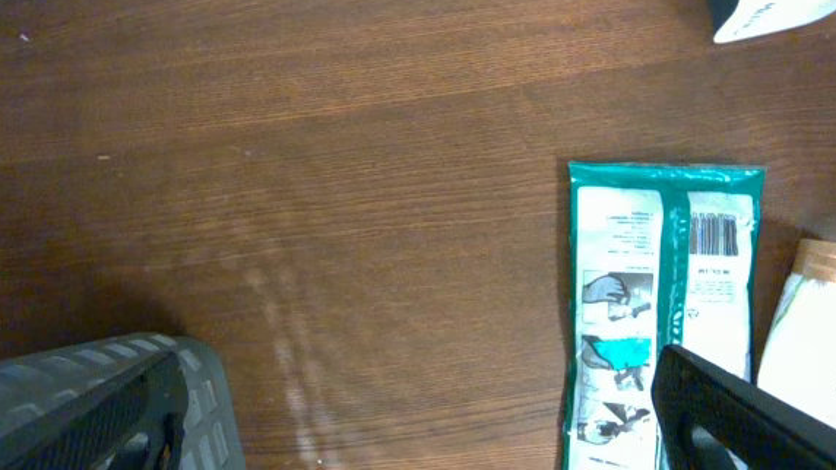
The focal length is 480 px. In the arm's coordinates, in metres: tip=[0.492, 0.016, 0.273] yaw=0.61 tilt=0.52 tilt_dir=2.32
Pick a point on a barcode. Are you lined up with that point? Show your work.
Barcode: at (711, 226)
Going straight down, the gripper lands at: (447, 274)
Offset right in the picture ≈ 0.192 m
Offset up in the picture ≈ 0.039 m
Picture right, in the arm's axes = (cos(yaw), sin(yaw)) = (cos(0.61), sin(0.61)) = (0.820, 0.573)
Picture up, in the arm's axes = (-sin(yaw), cos(yaw)) = (-0.573, 0.820)
Move = offset right × picture right + offset up × picture up = 0.192 × (0.820, 0.573) + 0.039 × (-0.573, 0.820) = (0.135, 0.142) m
Goal = tip + move = (0.492, 0.016) + (0.135, 0.142) = (0.627, 0.158) m
Length of the move = √(0.135² + 0.142²) = 0.196 m
Lined up (within 0.02 m)? 0.196 ≥ 0.02, so no
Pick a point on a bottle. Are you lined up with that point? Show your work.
Bottle: at (819, 370)
Going straight down, the gripper lands at: (447, 274)
Offset right in the picture ≈ 0.254 m
Offset up in the picture ≈ -0.058 m
Picture right, in the arm's axes = (cos(yaw), sin(yaw)) = (cos(0.61), sin(0.61)) = (0.820, 0.573)
Picture up, in the arm's axes = (-sin(yaw), cos(yaw)) = (-0.573, 0.820)
Move = offset right × picture right + offset up × picture up = 0.254 × (0.820, 0.573) + (-0.058) × (-0.573, 0.820) = (0.242, 0.098) m
Goal = tip + move = (0.492, 0.016) + (0.242, 0.098) = (0.734, 0.114) m
Length of the move = √(0.242² + 0.098²) = 0.261 m
Lined up (within 0.02 m)? 0.261 ≥ 0.02, so no
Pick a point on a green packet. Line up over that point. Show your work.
Green packet: at (662, 219)
Going straight down, the gripper lands at: (447, 274)
Offset right in the picture ≈ 0.157 m
Offset up in the picture ≈ 0.044 m
Picture right, in the arm's axes = (cos(yaw), sin(yaw)) = (cos(0.61), sin(0.61)) = (0.820, 0.573)
Picture up, in the arm's axes = (-sin(yaw), cos(yaw)) = (-0.573, 0.820)
Move = offset right × picture right + offset up × picture up = 0.157 × (0.820, 0.573) + 0.044 × (-0.573, 0.820) = (0.104, 0.126) m
Goal = tip + move = (0.492, 0.016) + (0.104, 0.126) = (0.596, 0.142) m
Length of the move = √(0.104² + 0.126²) = 0.163 m
Lined up before moving (within 0.02 m)? 0.163 ≥ 0.02, so no
